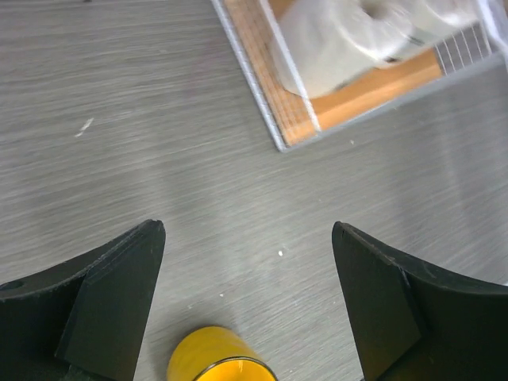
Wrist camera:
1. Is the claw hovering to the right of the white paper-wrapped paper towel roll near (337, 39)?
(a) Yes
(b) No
b
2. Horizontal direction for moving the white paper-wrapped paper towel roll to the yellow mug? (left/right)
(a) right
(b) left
b
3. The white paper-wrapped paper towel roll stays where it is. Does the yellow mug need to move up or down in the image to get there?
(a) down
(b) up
b
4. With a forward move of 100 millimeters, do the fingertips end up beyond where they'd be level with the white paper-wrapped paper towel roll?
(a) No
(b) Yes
a
